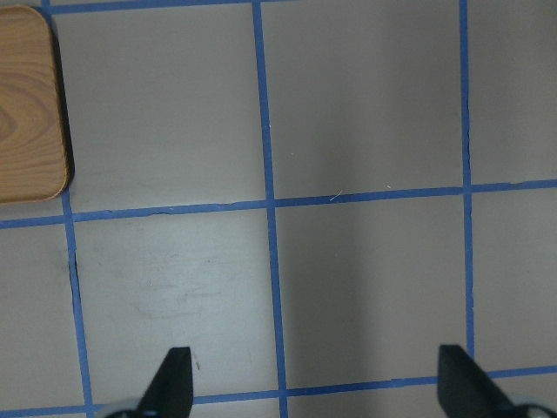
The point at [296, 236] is 0.0 inches above the work surface.
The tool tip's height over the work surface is 13.0 inches.
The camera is 19.1 inches above the work surface.
